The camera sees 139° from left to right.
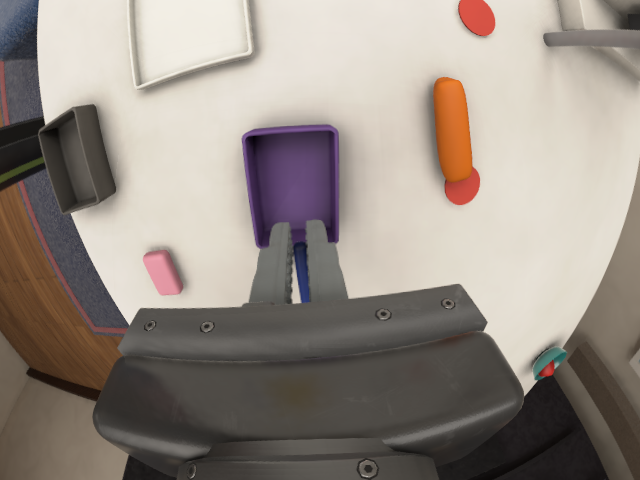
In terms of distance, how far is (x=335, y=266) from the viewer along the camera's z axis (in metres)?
0.115

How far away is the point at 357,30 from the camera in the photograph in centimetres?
15.3

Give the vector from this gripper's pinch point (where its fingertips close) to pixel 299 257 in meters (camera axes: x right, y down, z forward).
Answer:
(0.000, 0.014, 0.003)

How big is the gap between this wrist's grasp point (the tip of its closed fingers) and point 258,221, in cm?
5.4

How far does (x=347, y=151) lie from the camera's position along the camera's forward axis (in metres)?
0.200

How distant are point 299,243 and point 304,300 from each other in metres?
0.045

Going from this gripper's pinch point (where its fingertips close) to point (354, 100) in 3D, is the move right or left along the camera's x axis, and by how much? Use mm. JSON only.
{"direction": "right", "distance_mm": 39}

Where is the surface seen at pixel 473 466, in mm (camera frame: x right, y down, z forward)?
(849, 1253, 901)

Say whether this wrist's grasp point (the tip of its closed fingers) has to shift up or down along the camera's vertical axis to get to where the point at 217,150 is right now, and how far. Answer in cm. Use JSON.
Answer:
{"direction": "up", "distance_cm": 6.8}

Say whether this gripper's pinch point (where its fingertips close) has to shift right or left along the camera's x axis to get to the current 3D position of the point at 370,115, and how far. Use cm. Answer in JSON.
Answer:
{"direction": "right", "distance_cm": 5.2}

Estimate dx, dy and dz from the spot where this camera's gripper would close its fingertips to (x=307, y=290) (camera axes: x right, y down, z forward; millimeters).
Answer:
(4, 37, 16)

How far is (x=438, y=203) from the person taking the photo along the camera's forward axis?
22.7 cm

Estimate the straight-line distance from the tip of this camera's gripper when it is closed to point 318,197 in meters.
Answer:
0.062

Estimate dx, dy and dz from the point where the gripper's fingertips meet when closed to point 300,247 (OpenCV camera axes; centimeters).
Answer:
(0.1, 0.7, 0.1)

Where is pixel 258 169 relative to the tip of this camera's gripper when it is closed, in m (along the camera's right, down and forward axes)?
(-0.035, -0.053, 0.036)

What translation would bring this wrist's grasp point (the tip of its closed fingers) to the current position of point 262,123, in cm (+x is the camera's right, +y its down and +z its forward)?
(-3.1, -8.6, 2.2)

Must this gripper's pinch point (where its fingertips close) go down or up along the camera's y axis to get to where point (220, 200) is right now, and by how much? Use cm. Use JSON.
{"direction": "up", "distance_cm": 3.1}

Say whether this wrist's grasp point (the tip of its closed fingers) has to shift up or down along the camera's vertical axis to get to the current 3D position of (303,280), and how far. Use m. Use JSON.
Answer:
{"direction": "down", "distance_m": 0.030}
